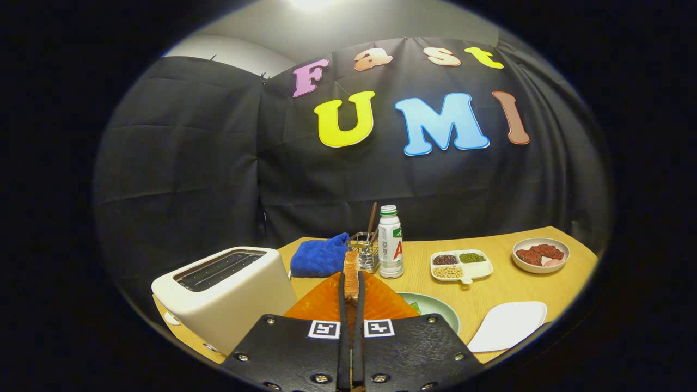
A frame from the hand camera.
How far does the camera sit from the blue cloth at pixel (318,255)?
About 46.2 centimeters.
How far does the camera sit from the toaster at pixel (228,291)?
About 13.3 centimeters.
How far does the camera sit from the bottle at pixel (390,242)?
About 39.8 centimeters.
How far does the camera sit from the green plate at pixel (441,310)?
About 22.4 centimeters.
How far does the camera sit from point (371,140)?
About 73.6 centimeters.
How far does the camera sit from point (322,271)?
About 42.8 centimeters.
